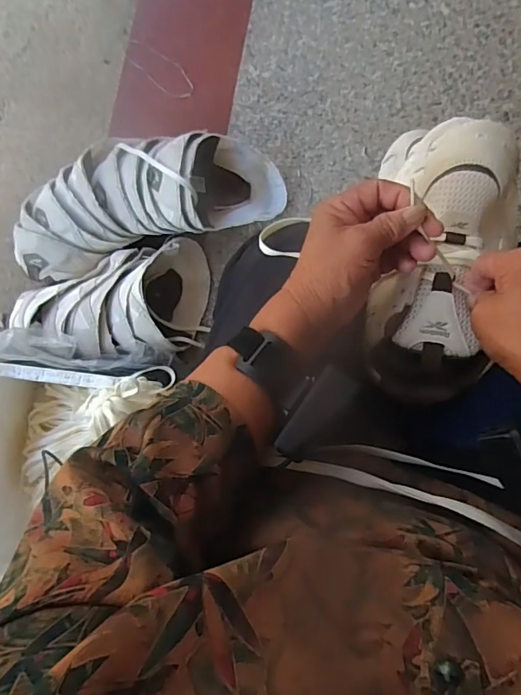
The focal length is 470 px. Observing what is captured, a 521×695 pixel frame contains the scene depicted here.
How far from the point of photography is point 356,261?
0.325m

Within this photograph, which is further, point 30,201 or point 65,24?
point 65,24

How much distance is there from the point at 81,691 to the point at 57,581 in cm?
7.5

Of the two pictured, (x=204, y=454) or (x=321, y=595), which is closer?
(x=321, y=595)

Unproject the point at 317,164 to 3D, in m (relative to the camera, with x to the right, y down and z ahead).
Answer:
(0.106, -0.339, 0.868)

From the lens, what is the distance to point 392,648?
22.8 centimetres

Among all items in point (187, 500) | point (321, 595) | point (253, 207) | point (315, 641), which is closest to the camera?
point (315, 641)

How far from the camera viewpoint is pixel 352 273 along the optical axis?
1.074 feet

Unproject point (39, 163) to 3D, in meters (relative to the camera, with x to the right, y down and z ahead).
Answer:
(-0.432, -0.360, 0.915)

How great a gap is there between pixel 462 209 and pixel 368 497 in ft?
0.792

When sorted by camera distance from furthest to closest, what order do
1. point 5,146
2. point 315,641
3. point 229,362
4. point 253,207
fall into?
point 5,146 > point 253,207 > point 229,362 > point 315,641

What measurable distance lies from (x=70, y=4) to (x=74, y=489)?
1075 millimetres

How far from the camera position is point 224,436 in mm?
303

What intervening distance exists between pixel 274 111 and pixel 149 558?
850 mm

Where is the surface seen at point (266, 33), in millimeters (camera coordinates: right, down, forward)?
(12, -603, 897)

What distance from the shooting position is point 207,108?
875 millimetres

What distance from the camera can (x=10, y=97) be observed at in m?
0.949

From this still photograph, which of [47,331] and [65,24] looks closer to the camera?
[47,331]

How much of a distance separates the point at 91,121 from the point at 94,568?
896 mm

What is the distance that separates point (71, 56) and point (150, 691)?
108.4 centimetres

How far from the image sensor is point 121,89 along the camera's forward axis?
876mm

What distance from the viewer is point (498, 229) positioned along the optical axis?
398 mm

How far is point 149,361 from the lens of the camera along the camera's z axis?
742 mm
